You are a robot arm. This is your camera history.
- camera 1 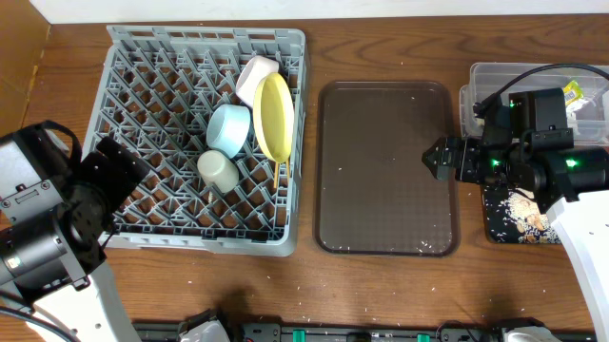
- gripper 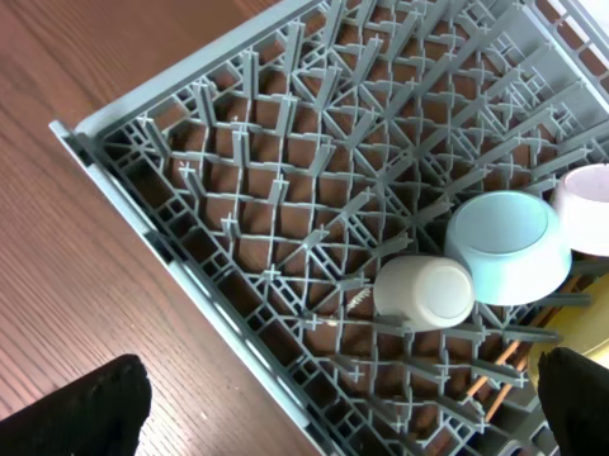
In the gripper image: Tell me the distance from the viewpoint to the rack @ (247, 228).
42.4cm

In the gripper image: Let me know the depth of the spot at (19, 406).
38.3cm

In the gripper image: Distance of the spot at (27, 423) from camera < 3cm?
no

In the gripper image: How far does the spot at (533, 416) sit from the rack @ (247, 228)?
33.3cm

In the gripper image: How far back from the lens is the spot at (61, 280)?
40.2cm

